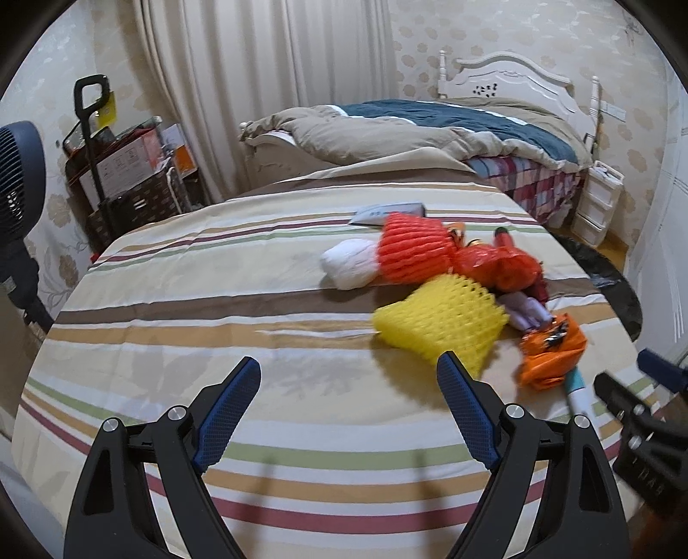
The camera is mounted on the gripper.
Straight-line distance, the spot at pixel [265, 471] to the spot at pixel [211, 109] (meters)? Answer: I get 1.988 meters.
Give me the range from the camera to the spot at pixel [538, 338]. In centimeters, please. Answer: The spot at pixel [538, 338] sits about 13.6 centimeters away.
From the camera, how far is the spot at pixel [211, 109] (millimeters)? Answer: 1319 millimeters, roughly.
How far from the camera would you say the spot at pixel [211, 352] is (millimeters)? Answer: Depth: 190 millimeters.
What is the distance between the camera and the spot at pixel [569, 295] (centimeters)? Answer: 19.4 centimeters, roughly.
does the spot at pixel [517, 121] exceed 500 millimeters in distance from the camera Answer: yep
